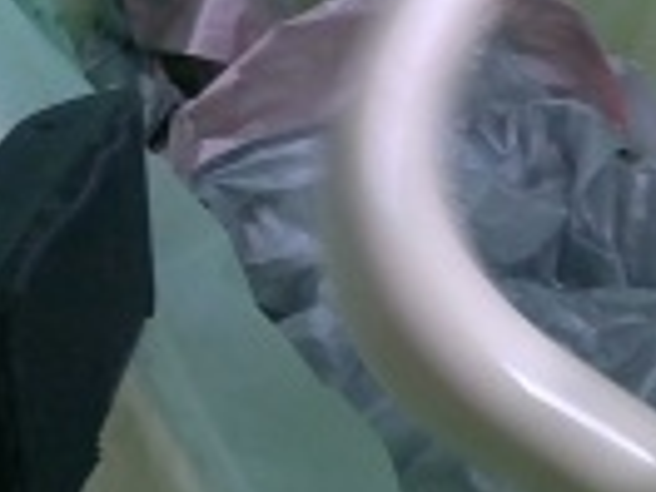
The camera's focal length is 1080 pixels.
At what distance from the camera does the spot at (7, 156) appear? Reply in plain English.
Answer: The range from the camera to the spot at (7, 156) is 8.6 centimetres.
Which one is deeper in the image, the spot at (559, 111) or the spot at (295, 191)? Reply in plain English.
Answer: Of the spot at (295, 191) and the spot at (559, 111), the one with the larger depth is the spot at (559, 111).
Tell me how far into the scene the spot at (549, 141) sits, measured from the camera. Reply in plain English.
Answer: The distance between the lens and the spot at (549, 141) is 19.6 centimetres.
